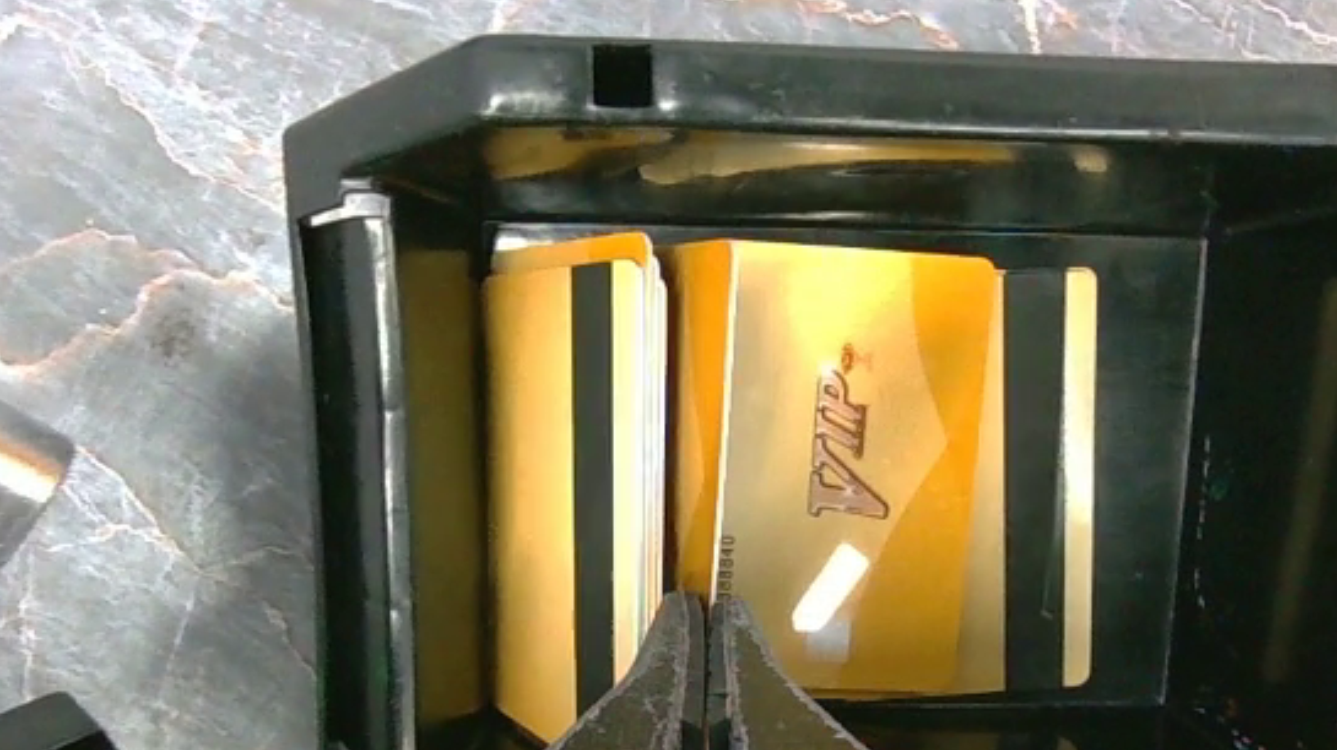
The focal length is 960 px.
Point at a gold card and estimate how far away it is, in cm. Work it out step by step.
Pixel: (857, 356)
Edges: (836, 686), (868, 251)
Size in pixels = √((868 − 836)² + (686 − 251)²) = 436 px
Real size ≈ 7.8 cm
Distance from the camera = focal length × real size ÷ size in pixels = 960 × 7.8 ÷ 436 = 17.2 cm
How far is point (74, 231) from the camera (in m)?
0.182
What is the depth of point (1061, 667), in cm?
19.3
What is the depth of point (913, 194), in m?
0.160
